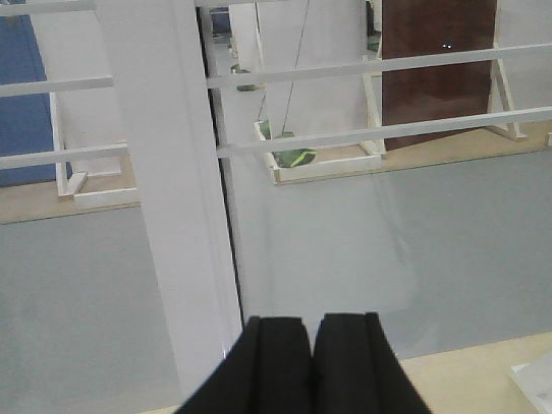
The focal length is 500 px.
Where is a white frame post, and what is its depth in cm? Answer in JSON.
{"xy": [176, 194], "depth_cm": 46.6}
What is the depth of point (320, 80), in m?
0.464
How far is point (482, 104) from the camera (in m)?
0.502
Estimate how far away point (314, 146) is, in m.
0.488
